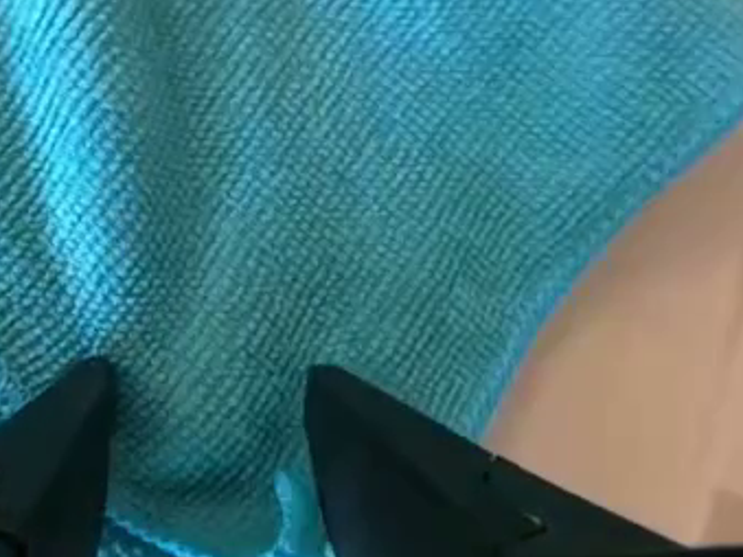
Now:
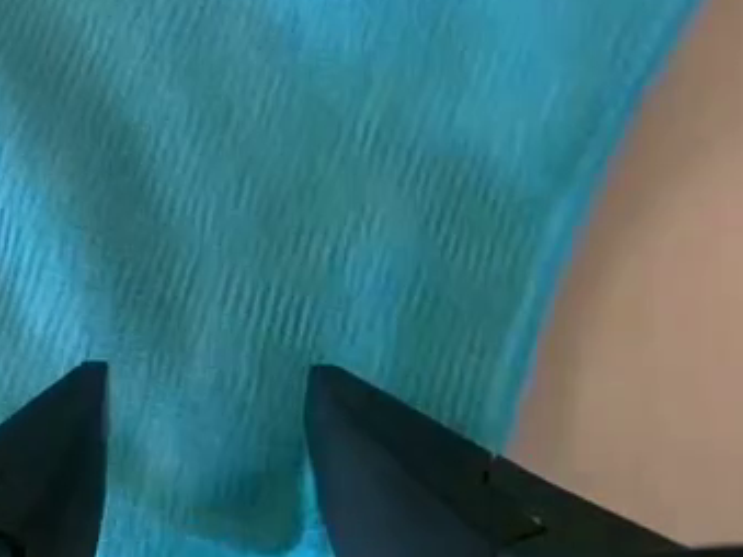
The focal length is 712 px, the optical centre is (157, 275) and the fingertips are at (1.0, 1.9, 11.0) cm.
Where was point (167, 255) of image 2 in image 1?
[200, 216]
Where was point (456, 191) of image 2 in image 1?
[479, 229]
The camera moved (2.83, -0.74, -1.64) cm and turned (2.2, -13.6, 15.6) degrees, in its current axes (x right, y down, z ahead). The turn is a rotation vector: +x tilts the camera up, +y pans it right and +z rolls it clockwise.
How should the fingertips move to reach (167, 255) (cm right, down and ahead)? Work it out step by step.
Same point in image 1: (200, 216)
Lens distortion: small
With the camera's turn undone = (200, 216) rotated by (-2.2, 13.6, -15.6) degrees = (358, 208)
Parallax in x = 358 - 167 = 191 px
Pixels from centre = 358 - 157 = 201 px
Depth = (focal length * move right - pixels from centre * move ahead) / parallax = (712 * 2.83 - 201 * (-1.64)) / 191 = (2014.96 - (-329.64)) / 191 = 2344.6 / 191 = 12.3 cm
Right of the camera = (x - centre x) * depth / focal length = (167 - 157) * 12.3 / 712 = 0.2 cm
Down from the camera = (y - centre y) * depth / focal length = (255 - 275) * 12.3 / 712 = -0.3 cm
From the fingertips = (right, down, depth) - fingertips = (0.2, -0.3, 12.3) - (1.0, 1.9, 11.0) = (-0.8, -2.2, 1.3) cm
If I closed now, would that point be between the fingertips? no
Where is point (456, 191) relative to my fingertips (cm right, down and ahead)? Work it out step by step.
Same point in image 1: (479, 229)
Lens distortion: small
With the camera's turn undone = (479, 229) rotated by (-2.2, 13.6, -15.6) degrees = (682, 129)
Parallax in x = 682 - 456 = 226 px
Pixels from centre = 682 - 157 = 525 px
Depth = (focal length * move right - pixels from centre * move ahead) / parallax = (712 * 2.83 - 525 * (-1.64)) / 226 = (2014.96 - (-861)) / 226 = 2875.96 / 226 = 12.7 cm
Right of the camera = (x - centre x) * depth / focal length = (456 - 157) * 12.7 / 712 = 5.3 cm
Down from the camera = (y - centre y) * depth / focal length = (191 - 275) * 12.7 / 712 = -1.5 cm
From the fingertips = (right, down, depth) - fingertips = (5.3, -1.5, 12.7) - (1.0, 1.9, 11.0) = (4.3, -3.4, 1.7) cm
If I closed now, would that point be between the fingertips? no
